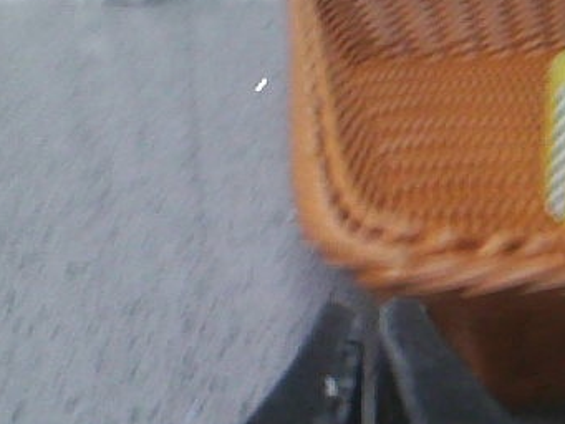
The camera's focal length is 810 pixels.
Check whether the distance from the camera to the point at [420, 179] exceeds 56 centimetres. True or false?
false
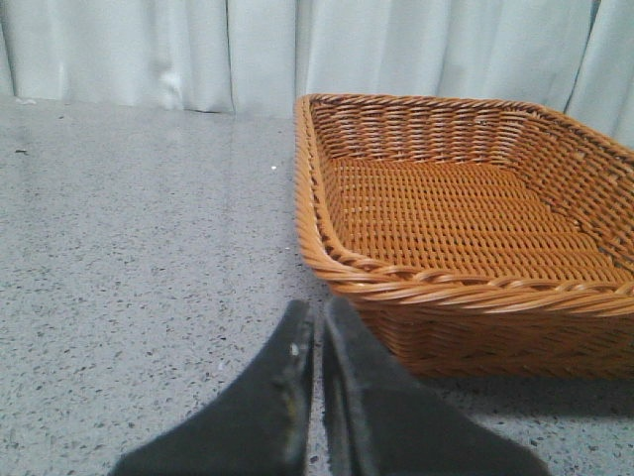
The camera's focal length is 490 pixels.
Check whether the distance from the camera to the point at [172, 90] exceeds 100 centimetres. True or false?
false
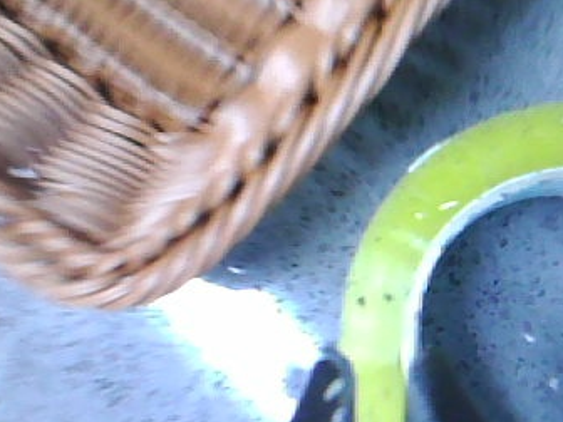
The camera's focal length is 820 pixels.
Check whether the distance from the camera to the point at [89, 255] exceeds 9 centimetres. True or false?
true
